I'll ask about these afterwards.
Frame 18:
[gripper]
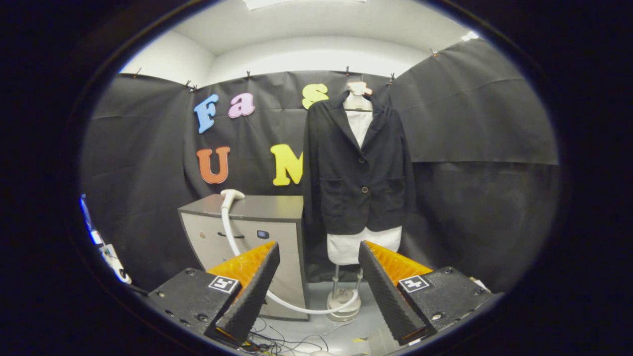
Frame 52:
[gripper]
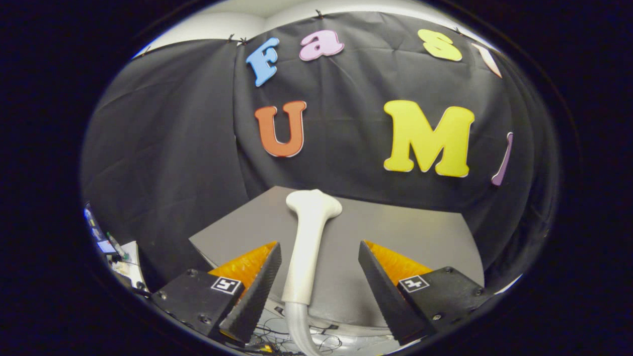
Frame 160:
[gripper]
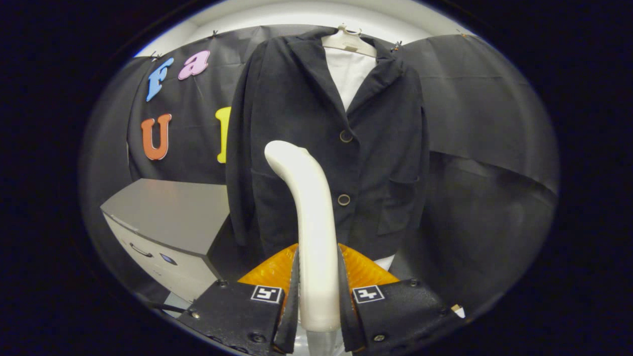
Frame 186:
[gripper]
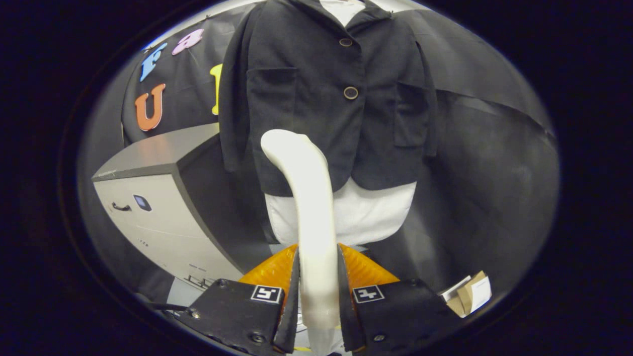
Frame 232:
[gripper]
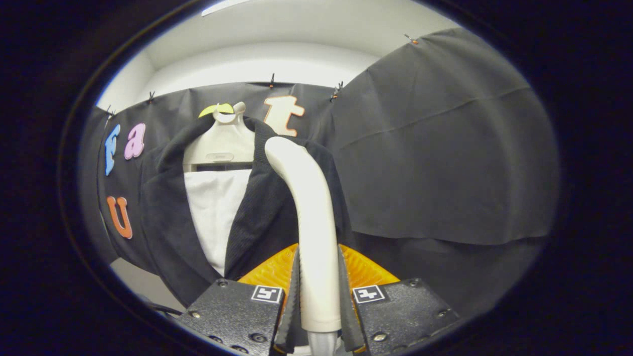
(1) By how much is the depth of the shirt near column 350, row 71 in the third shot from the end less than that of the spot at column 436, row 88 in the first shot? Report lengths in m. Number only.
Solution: 0.314
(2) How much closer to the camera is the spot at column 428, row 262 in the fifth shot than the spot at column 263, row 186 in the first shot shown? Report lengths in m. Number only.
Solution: 0.773
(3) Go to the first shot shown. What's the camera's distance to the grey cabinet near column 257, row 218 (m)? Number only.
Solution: 0.492
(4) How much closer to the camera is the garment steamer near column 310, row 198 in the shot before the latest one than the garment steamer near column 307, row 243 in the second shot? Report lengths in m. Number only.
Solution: 0.076
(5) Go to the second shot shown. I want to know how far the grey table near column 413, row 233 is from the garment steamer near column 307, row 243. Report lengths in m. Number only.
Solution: 0.206
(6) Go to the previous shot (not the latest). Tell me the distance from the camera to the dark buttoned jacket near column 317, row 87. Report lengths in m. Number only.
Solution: 0.198
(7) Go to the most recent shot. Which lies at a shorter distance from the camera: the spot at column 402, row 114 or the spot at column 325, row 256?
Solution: spot at column 325, row 256
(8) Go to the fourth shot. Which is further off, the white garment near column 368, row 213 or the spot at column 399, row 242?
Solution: spot at column 399, row 242
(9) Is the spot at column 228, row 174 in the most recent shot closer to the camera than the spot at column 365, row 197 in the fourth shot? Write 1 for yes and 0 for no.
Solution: 1
